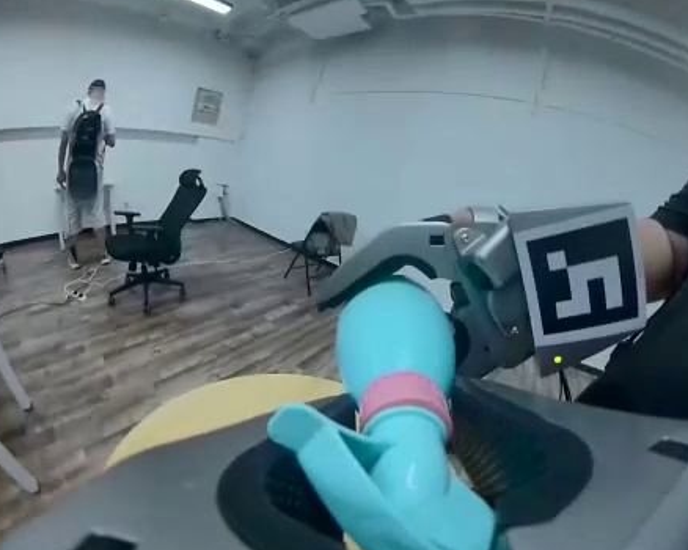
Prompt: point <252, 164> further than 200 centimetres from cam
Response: Yes.

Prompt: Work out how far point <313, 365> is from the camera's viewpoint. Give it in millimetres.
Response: About 1746 millimetres.

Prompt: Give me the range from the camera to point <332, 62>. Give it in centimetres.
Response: About 283.4 centimetres.

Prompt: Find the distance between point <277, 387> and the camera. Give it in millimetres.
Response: About 554 millimetres.

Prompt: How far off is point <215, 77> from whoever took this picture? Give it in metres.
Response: About 3.651 metres.

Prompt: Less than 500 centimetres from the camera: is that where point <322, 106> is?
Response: Yes.

